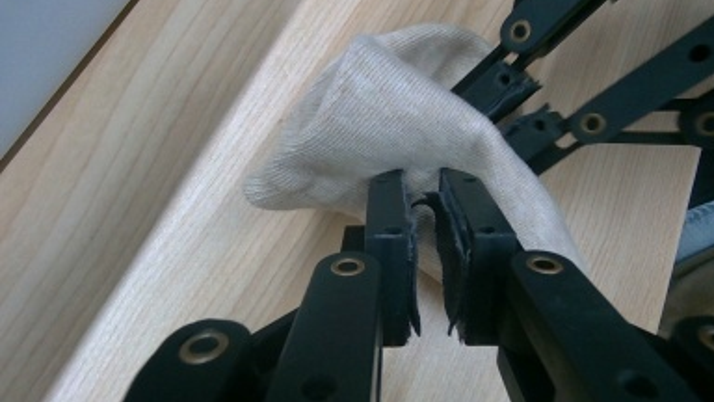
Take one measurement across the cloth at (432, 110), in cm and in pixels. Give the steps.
Physical size ≈ 4.0 cm
Edges: (417, 196), (448, 27)
Size in the image = √((448 - 417)² + (196 - 27)²) = 172 px
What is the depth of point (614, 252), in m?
0.156
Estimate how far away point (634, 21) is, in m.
0.182
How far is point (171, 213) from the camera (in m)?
0.124
